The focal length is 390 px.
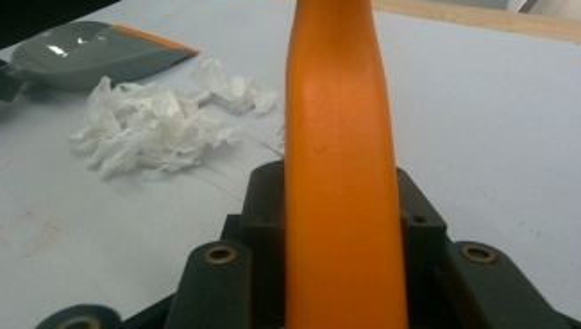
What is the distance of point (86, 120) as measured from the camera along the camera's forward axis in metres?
0.311

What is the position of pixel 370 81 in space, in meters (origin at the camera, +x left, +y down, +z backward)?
(-0.017, -0.017, -0.081)

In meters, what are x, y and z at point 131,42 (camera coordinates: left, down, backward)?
(0.184, -0.141, -0.450)

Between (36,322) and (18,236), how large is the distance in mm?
74

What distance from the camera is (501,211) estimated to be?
21.9 centimetres

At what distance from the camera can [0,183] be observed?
0.293 metres

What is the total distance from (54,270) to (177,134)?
0.113 m

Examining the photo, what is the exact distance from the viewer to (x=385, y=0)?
522 millimetres

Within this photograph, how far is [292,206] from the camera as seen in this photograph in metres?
0.075

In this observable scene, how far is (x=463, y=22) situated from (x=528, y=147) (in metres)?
0.241

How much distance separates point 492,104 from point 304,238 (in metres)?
0.277

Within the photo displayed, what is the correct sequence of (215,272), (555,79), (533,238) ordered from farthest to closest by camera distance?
(555,79) > (533,238) > (215,272)

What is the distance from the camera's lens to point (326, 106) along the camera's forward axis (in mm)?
80

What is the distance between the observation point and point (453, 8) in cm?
47.7

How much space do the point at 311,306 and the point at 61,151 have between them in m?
0.315

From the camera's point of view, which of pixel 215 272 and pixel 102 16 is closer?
pixel 215 272

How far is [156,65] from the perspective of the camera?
395 millimetres

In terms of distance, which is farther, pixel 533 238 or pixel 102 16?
pixel 102 16

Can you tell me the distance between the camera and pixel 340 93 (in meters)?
0.081

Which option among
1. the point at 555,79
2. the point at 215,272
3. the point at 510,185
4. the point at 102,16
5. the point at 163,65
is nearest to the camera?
the point at 215,272

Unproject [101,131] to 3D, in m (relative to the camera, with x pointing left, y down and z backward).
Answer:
(0.147, -0.026, -0.302)

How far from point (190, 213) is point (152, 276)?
0.046 meters

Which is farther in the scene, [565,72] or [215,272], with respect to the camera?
[565,72]
